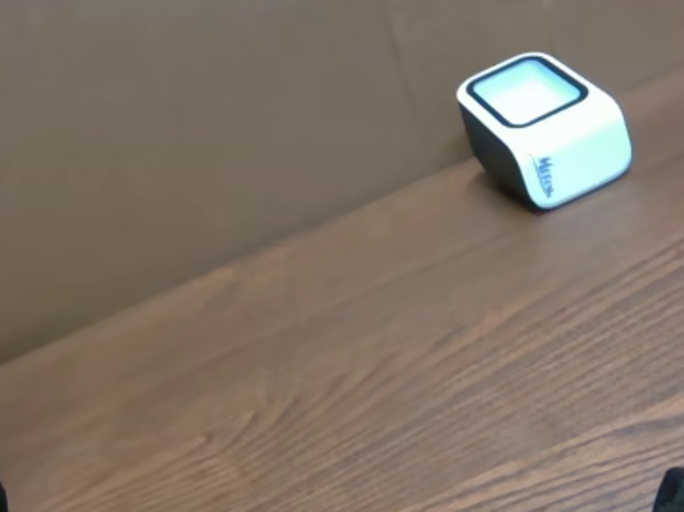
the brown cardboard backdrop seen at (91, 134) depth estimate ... 58 cm
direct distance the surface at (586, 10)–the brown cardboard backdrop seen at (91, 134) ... 49 cm
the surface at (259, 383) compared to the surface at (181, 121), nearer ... the surface at (259, 383)
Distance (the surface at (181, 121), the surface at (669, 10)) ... 48 cm
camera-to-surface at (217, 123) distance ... 59 cm
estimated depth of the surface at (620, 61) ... 62 cm
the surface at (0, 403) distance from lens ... 55 cm
